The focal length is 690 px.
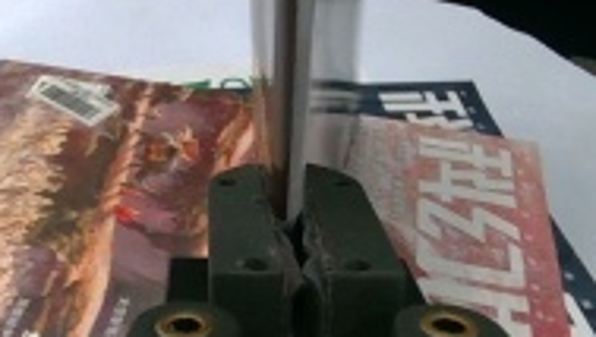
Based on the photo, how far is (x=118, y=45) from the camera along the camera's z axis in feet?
1.356

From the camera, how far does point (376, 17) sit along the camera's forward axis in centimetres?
46.3

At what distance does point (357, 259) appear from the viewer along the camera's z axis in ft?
0.281

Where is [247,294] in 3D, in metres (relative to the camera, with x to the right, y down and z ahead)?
(-0.006, 0.015, 0.081)

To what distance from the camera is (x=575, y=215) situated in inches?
13.24

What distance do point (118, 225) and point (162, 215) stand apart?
17mm

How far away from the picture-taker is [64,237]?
249 millimetres

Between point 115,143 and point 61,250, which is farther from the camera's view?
point 115,143

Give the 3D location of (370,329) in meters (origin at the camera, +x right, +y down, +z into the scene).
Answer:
(0.009, 0.019, 0.082)

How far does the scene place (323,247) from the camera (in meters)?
0.089

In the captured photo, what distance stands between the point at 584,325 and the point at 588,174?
0.128 meters

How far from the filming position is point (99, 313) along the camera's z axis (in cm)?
22.5

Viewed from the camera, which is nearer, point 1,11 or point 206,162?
point 206,162

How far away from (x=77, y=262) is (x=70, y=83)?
0.115m

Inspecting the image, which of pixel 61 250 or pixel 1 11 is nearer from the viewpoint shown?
pixel 61 250

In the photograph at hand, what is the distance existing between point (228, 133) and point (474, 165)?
10.8 centimetres

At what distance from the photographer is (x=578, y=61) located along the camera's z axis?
17.93 inches
